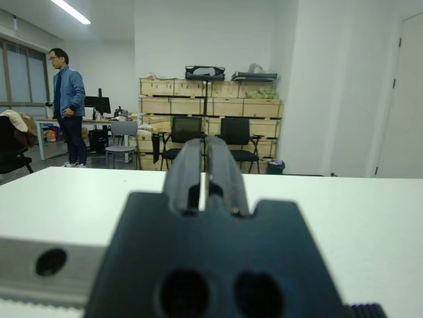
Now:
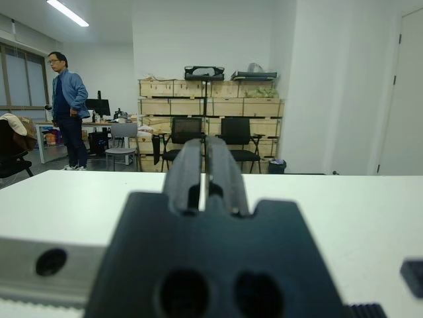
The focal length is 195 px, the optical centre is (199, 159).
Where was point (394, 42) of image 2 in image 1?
[395, 45]
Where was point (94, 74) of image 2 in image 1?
[95, 72]
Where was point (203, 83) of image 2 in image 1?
[204, 82]
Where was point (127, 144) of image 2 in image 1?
[127, 142]
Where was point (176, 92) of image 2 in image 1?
[176, 91]
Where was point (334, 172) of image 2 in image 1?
[332, 174]
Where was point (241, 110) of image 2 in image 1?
[241, 110]
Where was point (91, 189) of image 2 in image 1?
[91, 186]
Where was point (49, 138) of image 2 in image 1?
[49, 134]
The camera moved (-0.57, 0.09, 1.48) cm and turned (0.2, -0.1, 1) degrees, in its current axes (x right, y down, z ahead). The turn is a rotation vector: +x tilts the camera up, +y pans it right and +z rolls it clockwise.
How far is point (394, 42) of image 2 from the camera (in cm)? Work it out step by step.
In image 1: (395, 45)
Lens distortion: too large to triangulate
Estimated depth ≈ 213.9 cm
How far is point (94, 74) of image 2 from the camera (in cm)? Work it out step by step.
In image 1: (95, 72)
Lens distortion: small
With the camera's turn undone = (95, 72) rotated by (-0.2, 0.1, -1) degrees = (94, 75)
Disparity in y = 75 − 74 = 1 px, too small to triangulate
Estimated depth ≈ 410.5 cm
